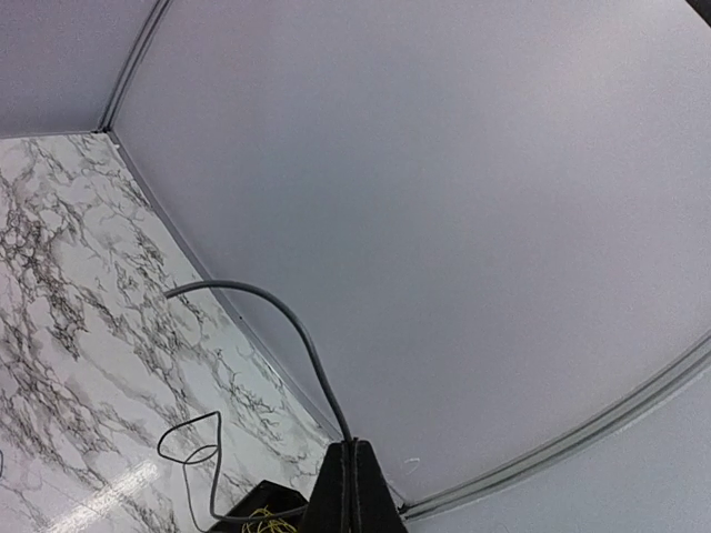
[request] Which is nearer to us in this shot, point x=376, y=486 or point x=52, y=57?
[reply] Point x=376, y=486 and point x=52, y=57 differ in depth, and the closer of them is point x=376, y=486.
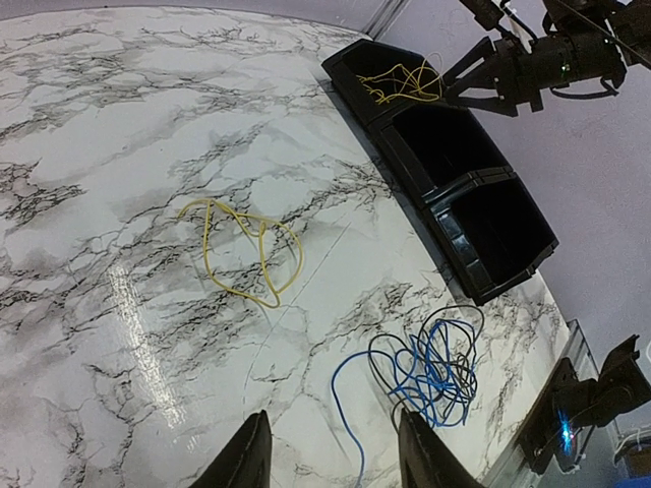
[request] Which is nearer to us in this shot, point x=165, y=273 or point x=516, y=158?
[reply] Point x=165, y=273 and point x=516, y=158 differ in depth, and the closer of them is point x=165, y=273.
